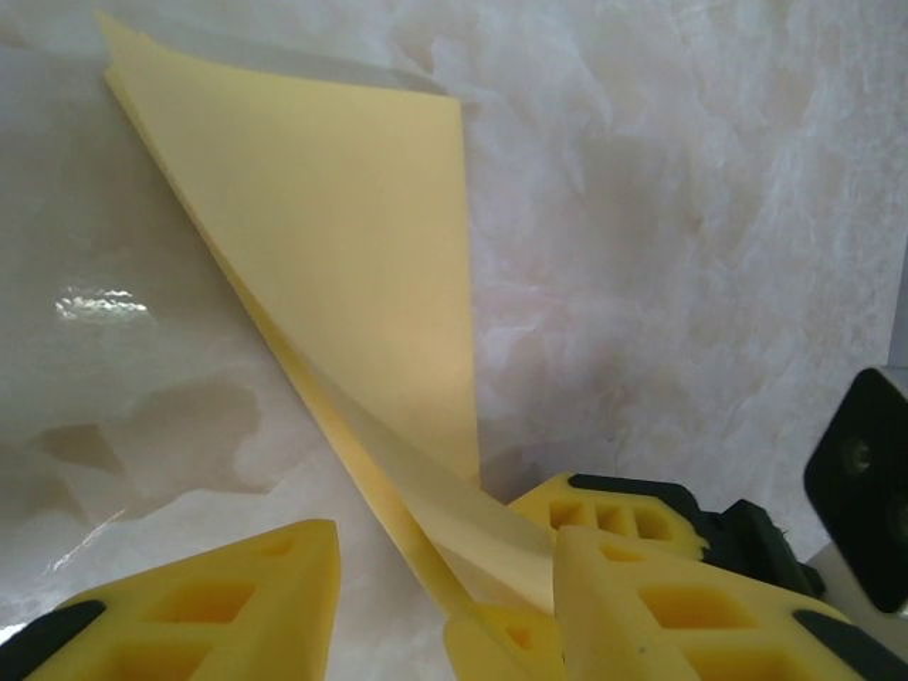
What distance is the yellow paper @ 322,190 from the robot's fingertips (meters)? 0.081 m
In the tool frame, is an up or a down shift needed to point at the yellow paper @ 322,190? up
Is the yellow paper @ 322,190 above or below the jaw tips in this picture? above
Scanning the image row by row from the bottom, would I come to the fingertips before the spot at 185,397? yes
